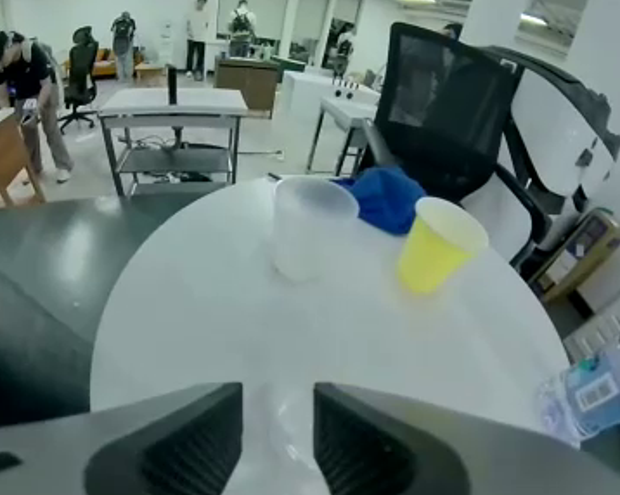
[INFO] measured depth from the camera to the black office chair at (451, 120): 0.775 m.
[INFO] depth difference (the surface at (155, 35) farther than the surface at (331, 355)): 3.601 m.
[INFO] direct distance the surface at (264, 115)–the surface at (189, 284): 3.559 m.
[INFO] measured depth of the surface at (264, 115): 3.230 m.
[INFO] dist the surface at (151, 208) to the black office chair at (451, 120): 1.359 m.
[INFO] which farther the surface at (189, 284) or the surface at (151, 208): The surface at (151, 208).
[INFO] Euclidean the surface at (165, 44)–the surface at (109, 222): 5.293 m.
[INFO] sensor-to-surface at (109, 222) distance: 1.044 m.
